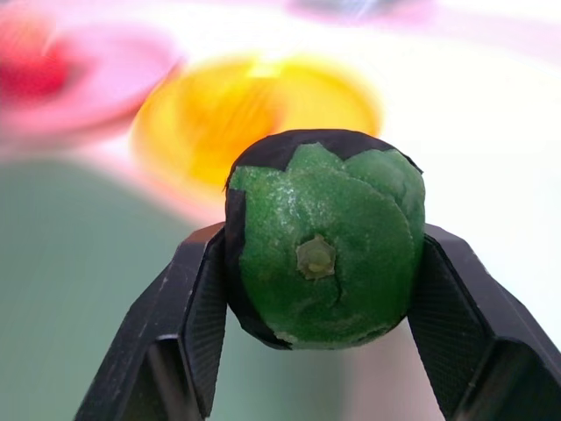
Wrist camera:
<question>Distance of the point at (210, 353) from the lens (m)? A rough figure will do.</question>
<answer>Approximately 0.07 meters</answer>
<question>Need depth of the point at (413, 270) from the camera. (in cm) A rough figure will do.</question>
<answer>Approximately 8 centimeters</answer>
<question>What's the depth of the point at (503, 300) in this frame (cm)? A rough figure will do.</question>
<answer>Approximately 6 centimeters</answer>
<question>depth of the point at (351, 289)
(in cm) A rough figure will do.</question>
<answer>Approximately 7 centimeters</answer>
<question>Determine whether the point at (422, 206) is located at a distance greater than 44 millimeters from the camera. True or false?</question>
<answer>True</answer>
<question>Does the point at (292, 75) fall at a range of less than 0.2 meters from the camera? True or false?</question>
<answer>False</answer>
